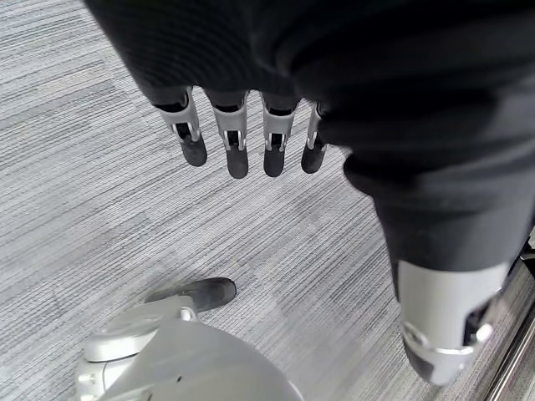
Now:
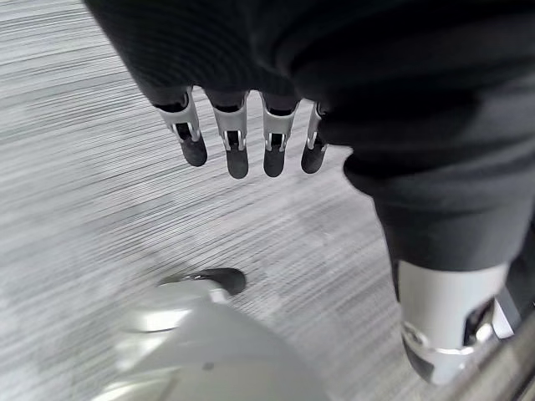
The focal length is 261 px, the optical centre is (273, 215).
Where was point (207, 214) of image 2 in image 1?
[185, 226]
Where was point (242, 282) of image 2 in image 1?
[233, 289]
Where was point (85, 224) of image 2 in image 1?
[58, 259]
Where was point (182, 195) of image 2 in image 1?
[155, 212]
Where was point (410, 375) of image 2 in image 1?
hidden
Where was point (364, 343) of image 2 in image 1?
[363, 324]
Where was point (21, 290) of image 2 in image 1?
[6, 339]
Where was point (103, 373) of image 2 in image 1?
out of view
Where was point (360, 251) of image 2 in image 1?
[346, 235]
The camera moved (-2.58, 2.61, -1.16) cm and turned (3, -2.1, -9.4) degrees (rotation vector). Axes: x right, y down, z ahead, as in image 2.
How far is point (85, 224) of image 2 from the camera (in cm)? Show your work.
In image 1: (58, 259)
Lens distortion: small
Corrected for the turn = (58, 259) rotated by (-3, 2.1, 9.4) degrees = (67, 237)
Disparity in x = 67 - 85 = -18 px
Pixels from centre = 67 - 273 = -206 px
Depth = (focal length · move right - pixels from centre · move ahead) / disparity = (261 · (-2.58) - (-206) · (-1.16)) / (-18) = (-673.38 - 238.96) / (-18) = -912.34 / (-18) = 50.7 cm
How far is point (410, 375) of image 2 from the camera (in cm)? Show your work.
In image 1: hidden, so can't triangulate
Depth by eye ≈ 62.6 cm
